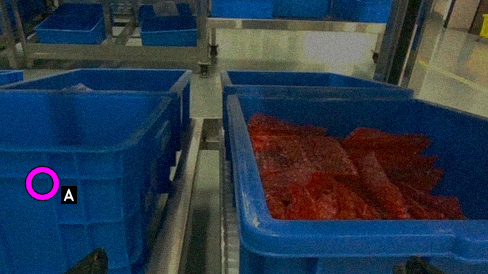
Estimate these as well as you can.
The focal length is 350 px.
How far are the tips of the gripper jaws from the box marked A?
286 millimeters.
